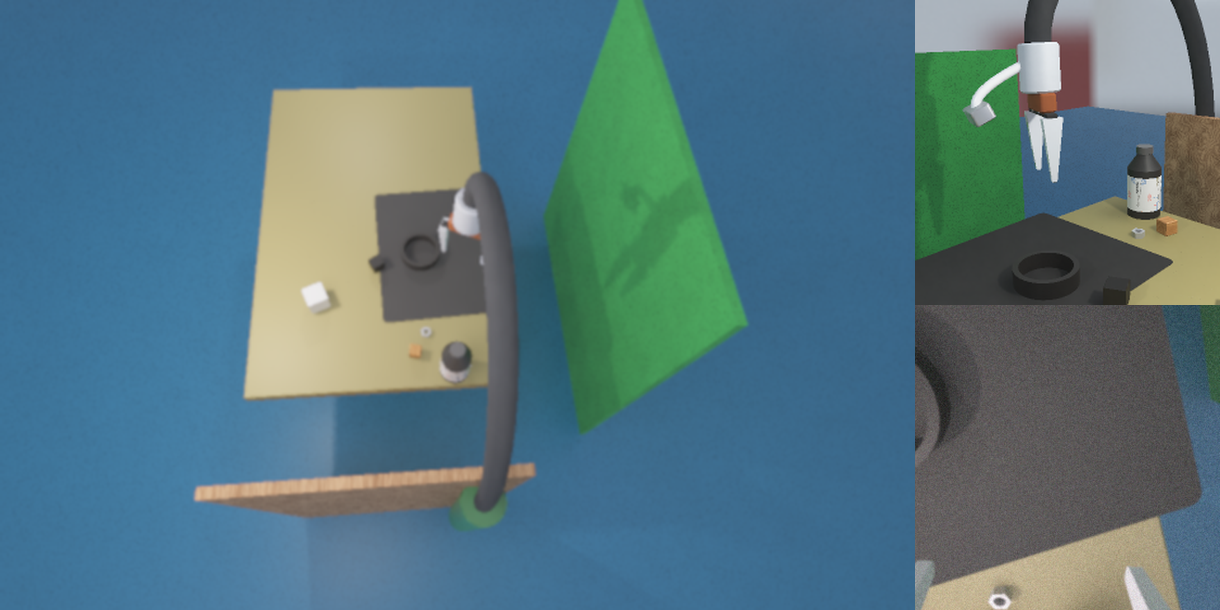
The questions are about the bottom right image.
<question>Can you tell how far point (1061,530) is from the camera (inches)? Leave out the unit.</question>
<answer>10.0</answer>
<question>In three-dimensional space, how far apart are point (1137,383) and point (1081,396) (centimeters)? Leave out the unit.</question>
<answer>3.8</answer>
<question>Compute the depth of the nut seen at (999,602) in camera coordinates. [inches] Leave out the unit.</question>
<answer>11.0</answer>
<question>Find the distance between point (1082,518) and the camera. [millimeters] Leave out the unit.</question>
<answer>250</answer>
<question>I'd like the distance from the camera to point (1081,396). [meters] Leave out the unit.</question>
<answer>0.210</answer>
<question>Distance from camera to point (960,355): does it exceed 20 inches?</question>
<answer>No.</answer>
